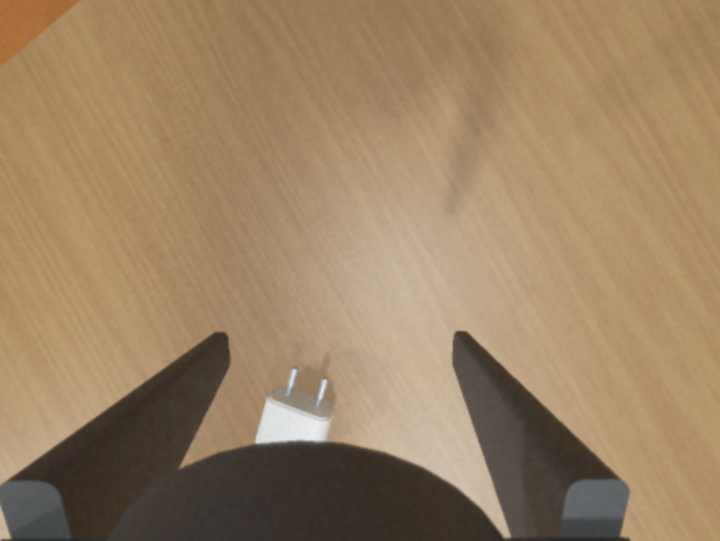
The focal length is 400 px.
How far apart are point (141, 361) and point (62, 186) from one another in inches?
5.08

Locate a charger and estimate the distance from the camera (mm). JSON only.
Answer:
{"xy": [295, 413], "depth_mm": 227}

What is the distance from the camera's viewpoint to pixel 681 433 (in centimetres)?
21.6

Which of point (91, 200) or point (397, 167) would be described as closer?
point (397, 167)

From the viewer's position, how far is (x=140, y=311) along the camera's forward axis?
0.268m

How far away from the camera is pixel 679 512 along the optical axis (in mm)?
220

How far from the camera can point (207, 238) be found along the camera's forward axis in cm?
25.5

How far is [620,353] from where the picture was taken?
218 millimetres

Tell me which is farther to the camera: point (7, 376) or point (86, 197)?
point (7, 376)

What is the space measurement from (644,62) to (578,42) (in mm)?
34

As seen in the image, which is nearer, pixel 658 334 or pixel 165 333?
pixel 658 334

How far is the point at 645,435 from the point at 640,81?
0.188 m

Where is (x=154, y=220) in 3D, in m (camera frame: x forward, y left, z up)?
(0.260, 0.133, 0.032)

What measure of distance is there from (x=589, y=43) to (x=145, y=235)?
281 millimetres

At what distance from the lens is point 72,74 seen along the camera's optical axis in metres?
0.261

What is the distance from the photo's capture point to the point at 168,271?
0.261m

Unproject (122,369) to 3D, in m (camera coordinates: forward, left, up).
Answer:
(0.274, 0.161, -0.067)

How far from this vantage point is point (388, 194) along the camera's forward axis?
0.763 ft
